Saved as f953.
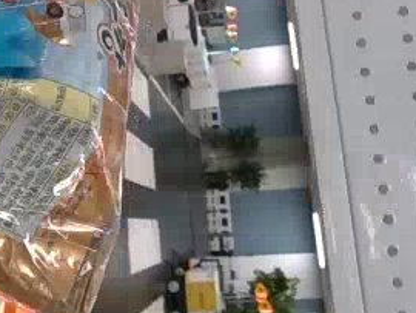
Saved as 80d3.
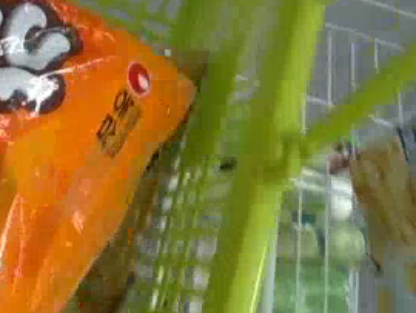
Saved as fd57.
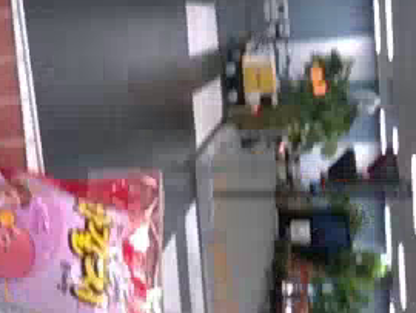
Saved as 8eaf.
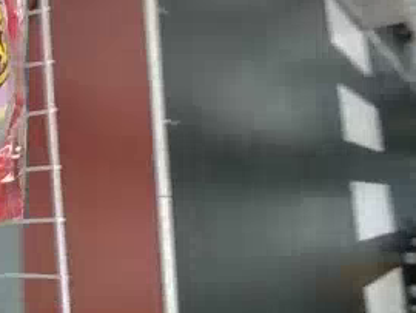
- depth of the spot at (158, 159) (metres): 2.54
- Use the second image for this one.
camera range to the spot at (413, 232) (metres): 0.48
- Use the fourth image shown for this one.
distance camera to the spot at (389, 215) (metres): 6.47
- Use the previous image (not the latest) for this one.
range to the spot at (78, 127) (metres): 3.09
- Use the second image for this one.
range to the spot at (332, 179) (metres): 0.78
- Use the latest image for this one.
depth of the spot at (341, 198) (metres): 5.02
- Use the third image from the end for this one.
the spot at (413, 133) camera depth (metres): 0.50
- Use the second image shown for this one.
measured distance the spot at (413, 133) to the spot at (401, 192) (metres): 0.05
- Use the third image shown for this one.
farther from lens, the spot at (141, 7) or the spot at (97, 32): spot at (141, 7)
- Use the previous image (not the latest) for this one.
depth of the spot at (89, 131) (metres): 3.23
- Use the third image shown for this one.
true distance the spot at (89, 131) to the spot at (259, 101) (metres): 4.27
